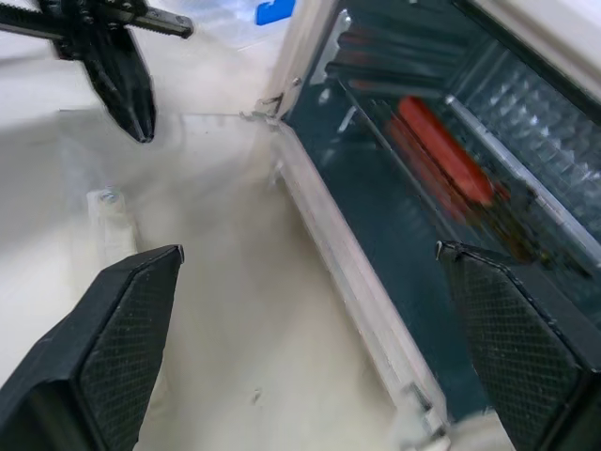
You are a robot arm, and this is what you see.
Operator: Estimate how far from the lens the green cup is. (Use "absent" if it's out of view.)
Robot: absent
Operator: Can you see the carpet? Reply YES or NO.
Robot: NO
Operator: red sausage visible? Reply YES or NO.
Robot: YES
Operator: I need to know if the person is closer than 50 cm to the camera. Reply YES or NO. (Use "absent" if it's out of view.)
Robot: absent
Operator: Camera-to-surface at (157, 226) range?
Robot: That's 24.6 cm.
